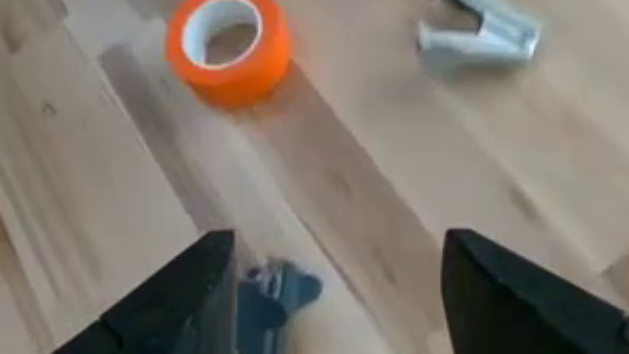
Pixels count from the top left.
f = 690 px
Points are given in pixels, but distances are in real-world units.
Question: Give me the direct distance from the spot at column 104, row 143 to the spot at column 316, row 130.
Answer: Roughly 11.8 centimetres.

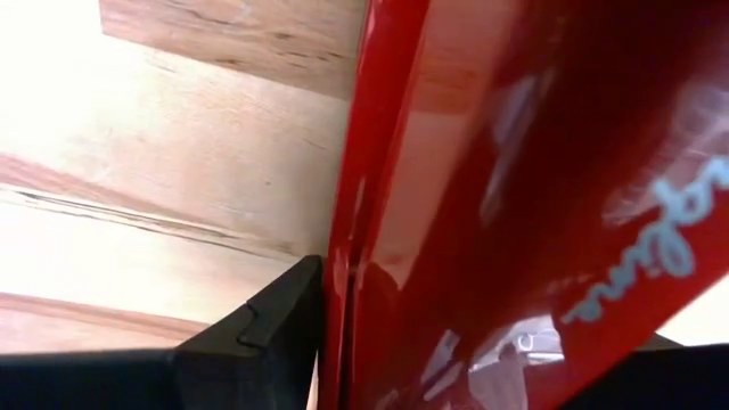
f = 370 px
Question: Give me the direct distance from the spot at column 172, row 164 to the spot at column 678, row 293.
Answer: Roughly 13.7 centimetres.

